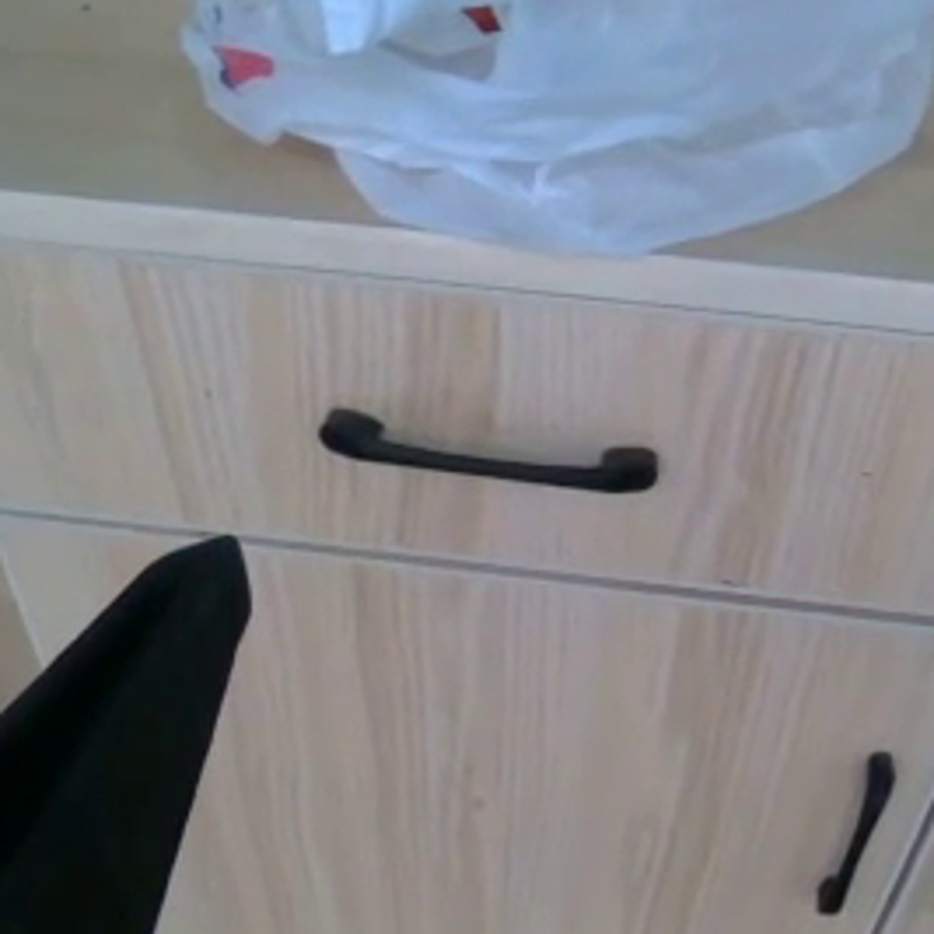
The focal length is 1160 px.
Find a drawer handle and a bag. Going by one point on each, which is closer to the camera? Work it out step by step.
Drawer handle: pixel (620, 473), depth: about 44.4 cm
Bag: pixel (589, 110), depth: about 35.9 cm
Compare the depths: 35.9 < 44.4
Closer: bag
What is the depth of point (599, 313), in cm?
41.0
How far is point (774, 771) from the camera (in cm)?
57.7
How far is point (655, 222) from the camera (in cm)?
38.7
